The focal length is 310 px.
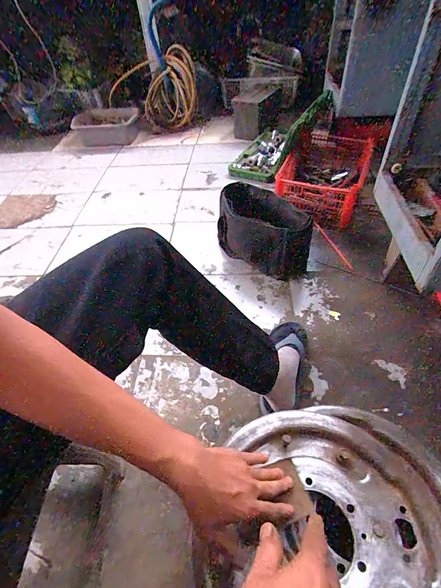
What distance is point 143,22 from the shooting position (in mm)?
1601

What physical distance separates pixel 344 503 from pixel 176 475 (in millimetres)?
248

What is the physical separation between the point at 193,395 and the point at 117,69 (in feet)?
6.711

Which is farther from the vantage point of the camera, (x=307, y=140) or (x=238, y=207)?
(x=307, y=140)

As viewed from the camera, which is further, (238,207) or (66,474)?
(238,207)

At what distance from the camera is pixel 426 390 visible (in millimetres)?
676

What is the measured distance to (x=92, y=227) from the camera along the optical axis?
122.0 cm

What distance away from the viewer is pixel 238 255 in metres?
1.045

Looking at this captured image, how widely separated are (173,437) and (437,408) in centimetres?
59.6

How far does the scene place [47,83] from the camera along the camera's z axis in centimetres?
178.9

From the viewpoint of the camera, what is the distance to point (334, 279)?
3.062 ft

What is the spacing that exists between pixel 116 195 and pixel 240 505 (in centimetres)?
135.4

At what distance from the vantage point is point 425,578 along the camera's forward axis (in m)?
0.350

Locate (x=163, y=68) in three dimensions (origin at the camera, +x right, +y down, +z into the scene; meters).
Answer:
(-0.298, -1.191, 1.637)

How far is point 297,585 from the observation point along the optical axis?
194mm

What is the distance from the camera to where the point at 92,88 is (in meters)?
1.926

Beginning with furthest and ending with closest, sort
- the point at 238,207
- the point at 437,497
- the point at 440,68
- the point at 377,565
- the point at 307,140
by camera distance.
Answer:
the point at 307,140 > the point at 238,207 > the point at 440,68 > the point at 437,497 > the point at 377,565

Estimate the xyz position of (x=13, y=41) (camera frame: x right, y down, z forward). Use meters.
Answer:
(-1.108, -1.347, 1.660)

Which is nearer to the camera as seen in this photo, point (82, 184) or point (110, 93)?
point (82, 184)

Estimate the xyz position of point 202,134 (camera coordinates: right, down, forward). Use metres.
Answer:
(-0.102, -0.888, 1.734)

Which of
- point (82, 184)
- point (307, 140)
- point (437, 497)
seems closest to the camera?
point (437, 497)

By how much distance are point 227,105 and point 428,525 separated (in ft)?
6.689

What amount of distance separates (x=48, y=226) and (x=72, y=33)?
1.357m
